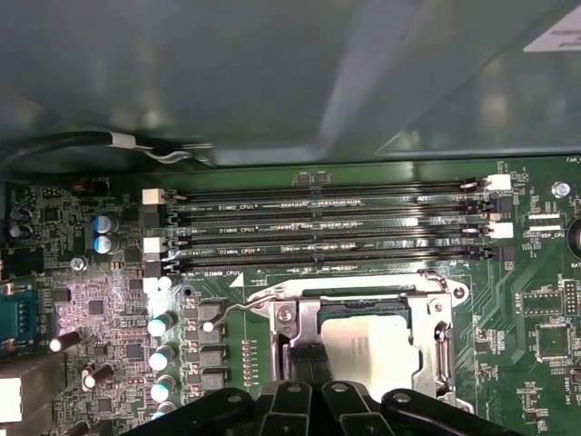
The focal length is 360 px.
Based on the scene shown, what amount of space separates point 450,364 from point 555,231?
0.08m

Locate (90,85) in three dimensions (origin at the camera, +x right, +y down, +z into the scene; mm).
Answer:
(-46, -31, 83)

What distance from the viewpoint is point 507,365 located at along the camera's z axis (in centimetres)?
16.9

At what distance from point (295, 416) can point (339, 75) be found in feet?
0.27

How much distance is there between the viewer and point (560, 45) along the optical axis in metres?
0.07

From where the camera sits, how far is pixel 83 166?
15.0 cm

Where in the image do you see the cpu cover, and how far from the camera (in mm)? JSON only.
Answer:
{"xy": [313, 322], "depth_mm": 160}

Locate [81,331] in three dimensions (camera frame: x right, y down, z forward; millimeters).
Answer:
(-96, 51, 165)

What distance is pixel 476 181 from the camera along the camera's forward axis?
0.527 ft

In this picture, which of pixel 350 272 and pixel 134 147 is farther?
pixel 350 272

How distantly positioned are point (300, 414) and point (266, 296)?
0.250ft

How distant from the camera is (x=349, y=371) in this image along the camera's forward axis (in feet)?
0.53

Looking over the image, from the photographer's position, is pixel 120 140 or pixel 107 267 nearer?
pixel 120 140

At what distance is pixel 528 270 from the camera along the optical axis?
170 mm

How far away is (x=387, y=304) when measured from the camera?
16.2 cm

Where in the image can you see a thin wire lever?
(236, 307)

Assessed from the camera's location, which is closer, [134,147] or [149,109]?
[149,109]

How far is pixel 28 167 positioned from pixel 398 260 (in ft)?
0.50

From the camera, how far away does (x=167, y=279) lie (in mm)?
158
